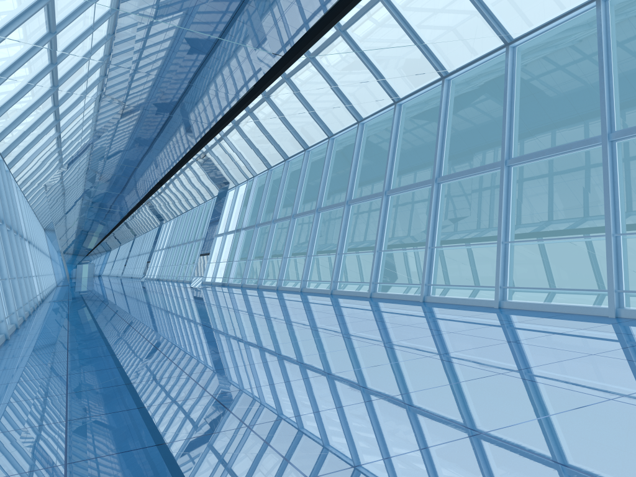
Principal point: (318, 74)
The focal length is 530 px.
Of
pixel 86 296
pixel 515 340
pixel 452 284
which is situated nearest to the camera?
pixel 515 340

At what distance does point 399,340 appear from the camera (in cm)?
583

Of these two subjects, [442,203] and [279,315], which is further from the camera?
[442,203]

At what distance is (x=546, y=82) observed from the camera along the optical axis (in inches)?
2103

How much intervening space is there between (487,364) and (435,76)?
7308mm

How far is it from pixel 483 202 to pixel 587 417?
148 feet

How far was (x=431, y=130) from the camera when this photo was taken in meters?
46.0

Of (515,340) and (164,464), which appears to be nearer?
(164,464)

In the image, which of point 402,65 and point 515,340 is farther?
point 402,65

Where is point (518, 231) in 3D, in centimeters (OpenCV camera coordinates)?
(1755, 1378, 4607)

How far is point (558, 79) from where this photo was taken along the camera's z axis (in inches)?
2117

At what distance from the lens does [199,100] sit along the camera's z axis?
9.30 metres

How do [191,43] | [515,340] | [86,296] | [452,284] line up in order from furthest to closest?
[452,284], [86,296], [191,43], [515,340]

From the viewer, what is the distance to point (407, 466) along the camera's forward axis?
2465 millimetres

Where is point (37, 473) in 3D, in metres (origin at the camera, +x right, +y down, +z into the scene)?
(-1.45, 2.06, 2.72)

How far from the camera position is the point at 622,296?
6417 millimetres

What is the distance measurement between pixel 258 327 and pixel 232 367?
3.04m

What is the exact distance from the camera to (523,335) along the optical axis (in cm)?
560

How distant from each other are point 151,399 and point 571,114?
55.6 m

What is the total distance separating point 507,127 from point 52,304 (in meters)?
16.7

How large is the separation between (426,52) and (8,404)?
7.04m

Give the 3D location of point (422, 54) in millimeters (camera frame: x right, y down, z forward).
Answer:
(1791, -337, 8997)

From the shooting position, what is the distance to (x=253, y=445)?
2889mm
